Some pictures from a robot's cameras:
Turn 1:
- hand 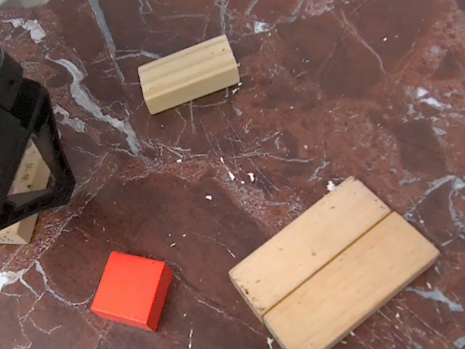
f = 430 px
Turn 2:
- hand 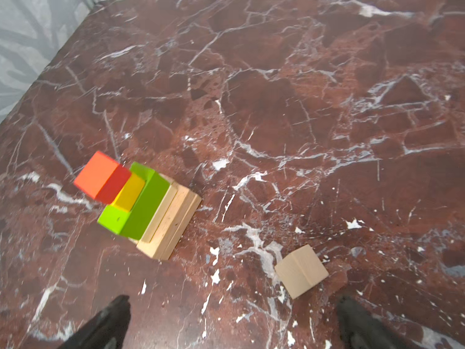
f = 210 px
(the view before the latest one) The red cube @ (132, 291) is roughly 34 mm across.
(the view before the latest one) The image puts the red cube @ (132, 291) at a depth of 208 mm.
